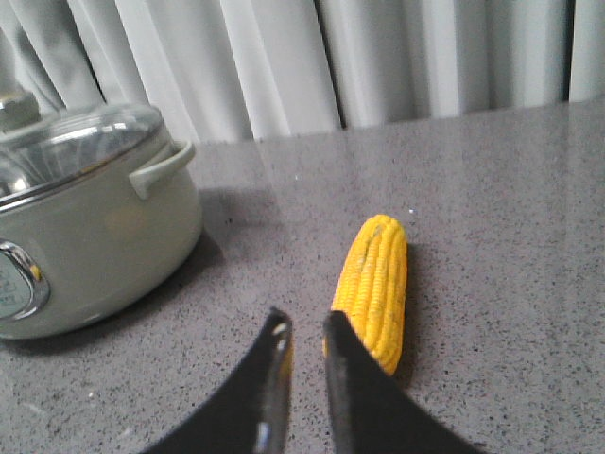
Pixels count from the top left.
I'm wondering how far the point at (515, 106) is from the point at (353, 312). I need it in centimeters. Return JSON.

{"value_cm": 50.9}

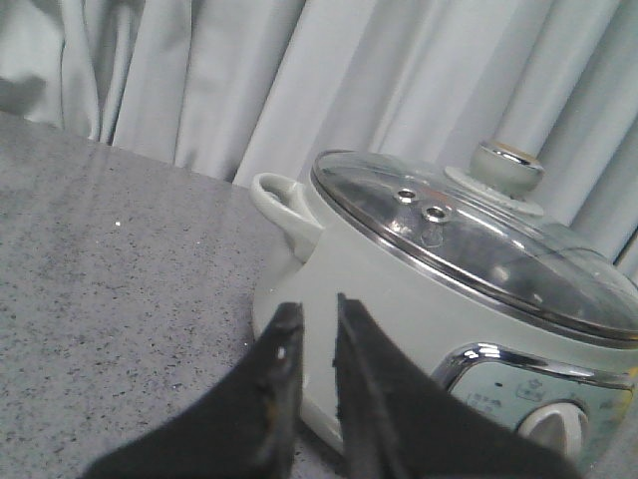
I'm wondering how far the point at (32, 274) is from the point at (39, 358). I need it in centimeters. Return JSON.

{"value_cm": 8.7}

